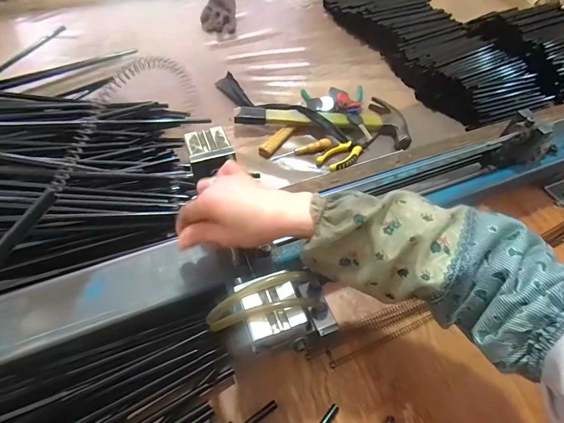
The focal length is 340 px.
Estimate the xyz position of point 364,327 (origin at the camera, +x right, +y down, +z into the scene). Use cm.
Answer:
(11.2, 15.7, 46.7)

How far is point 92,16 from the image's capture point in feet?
2.96

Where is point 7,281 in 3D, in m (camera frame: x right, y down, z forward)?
(-0.326, 0.083, 0.409)

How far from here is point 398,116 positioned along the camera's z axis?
690mm

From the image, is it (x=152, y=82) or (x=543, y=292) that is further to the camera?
(x=152, y=82)

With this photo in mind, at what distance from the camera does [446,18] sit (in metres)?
0.89

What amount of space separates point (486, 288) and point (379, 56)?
0.72 metres

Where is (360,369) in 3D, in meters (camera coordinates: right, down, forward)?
(0.102, 0.205, 0.449)

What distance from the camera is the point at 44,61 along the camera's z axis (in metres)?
0.78

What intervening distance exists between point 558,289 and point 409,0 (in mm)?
934

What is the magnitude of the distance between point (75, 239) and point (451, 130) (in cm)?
69.7

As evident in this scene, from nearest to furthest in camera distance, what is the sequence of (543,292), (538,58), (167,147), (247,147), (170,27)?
(543,292), (167,147), (247,147), (538,58), (170,27)

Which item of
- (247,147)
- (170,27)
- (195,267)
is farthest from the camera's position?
(170,27)

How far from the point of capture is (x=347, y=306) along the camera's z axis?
1.564ft

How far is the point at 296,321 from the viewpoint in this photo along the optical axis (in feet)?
1.02

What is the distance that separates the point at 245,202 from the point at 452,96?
0.64 m

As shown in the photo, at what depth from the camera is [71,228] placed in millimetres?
438

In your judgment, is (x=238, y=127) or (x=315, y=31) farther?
(x=315, y=31)

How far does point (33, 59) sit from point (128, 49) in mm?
203

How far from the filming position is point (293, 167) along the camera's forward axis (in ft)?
2.13

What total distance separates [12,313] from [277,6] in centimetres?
96.6

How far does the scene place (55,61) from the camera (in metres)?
0.79

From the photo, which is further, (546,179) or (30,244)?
(546,179)
